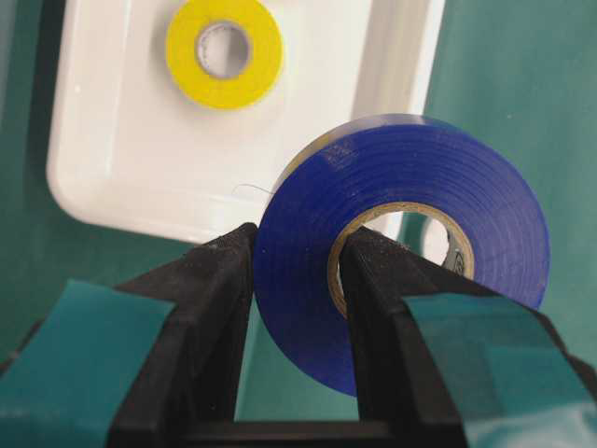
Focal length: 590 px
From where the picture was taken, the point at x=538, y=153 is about 15.3 inches away.
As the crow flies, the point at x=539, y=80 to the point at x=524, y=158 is 2.0 inches.
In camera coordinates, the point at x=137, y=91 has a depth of 15.7 inches.
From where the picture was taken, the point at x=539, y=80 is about 15.1 inches away.
